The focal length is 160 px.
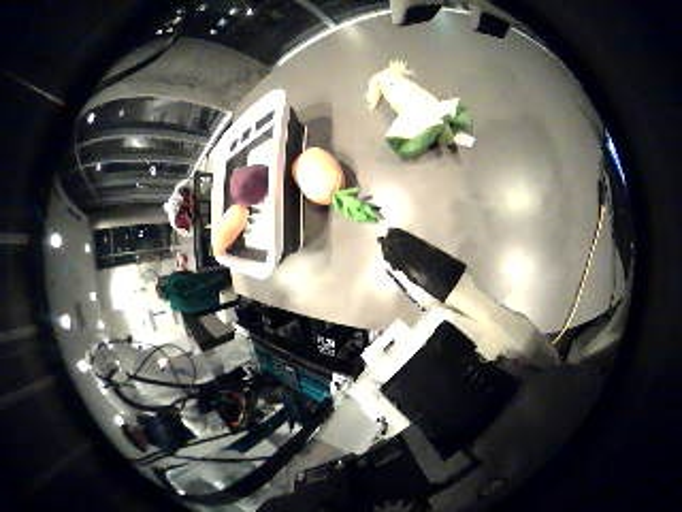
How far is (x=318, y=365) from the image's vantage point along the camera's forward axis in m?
0.315

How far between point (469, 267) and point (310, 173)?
290 millimetres

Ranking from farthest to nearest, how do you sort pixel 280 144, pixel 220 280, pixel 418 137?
pixel 220 280
pixel 280 144
pixel 418 137

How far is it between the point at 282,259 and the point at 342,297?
144mm

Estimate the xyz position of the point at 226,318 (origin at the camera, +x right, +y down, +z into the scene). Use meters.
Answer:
(-1.483, 0.875, 1.758)

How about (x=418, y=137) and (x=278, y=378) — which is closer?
(x=418, y=137)

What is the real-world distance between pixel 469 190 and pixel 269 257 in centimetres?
33.0

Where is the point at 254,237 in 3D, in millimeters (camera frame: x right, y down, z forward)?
(-244, -43, 431)

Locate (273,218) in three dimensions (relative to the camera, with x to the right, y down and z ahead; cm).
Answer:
(-10.0, -5.2, 23.4)

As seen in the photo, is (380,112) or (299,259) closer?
(380,112)

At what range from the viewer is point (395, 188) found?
25.2cm

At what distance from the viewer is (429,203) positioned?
227mm

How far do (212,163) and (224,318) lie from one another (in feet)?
6.922

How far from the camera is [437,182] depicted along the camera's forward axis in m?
0.215

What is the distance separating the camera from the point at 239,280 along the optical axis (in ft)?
1.924

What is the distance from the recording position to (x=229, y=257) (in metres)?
0.370

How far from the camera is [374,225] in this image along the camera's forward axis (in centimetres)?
28.0

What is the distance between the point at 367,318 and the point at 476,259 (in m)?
0.221

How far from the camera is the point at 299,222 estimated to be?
320 millimetres

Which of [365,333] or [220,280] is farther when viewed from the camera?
[220,280]

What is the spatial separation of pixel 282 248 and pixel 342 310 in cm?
17.8

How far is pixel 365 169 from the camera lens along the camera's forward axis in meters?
0.274

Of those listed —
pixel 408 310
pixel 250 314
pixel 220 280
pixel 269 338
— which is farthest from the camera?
pixel 220 280
